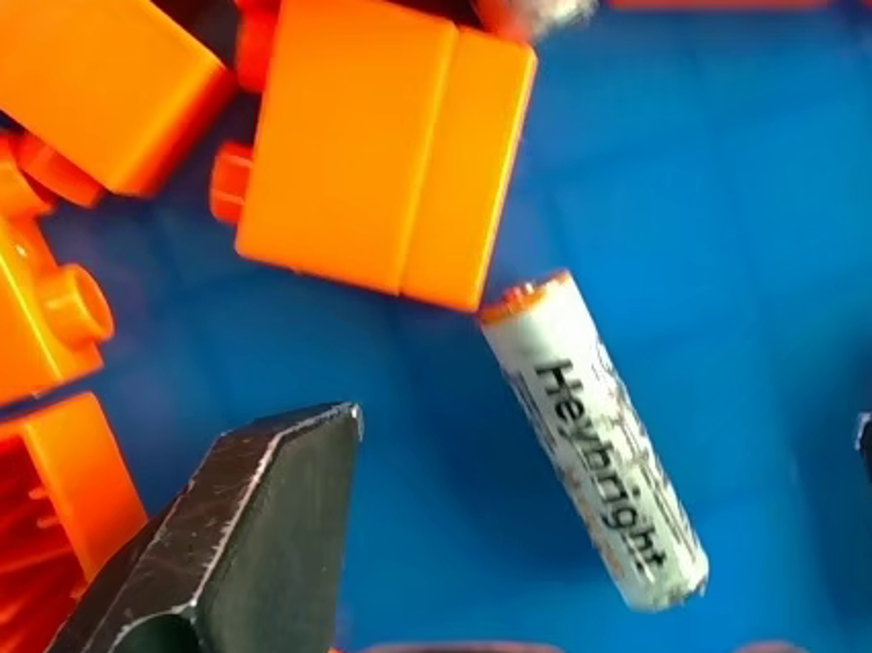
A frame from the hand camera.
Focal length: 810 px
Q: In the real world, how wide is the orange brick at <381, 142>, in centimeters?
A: 3.0 cm
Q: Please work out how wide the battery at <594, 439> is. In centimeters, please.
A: 1.4 cm
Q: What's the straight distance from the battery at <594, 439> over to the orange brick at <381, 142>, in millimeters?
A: 46 mm
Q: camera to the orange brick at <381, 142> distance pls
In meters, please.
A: 0.097 m
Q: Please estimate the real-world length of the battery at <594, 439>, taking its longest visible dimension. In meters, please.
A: 0.051 m
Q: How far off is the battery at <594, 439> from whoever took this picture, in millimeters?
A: 109 mm
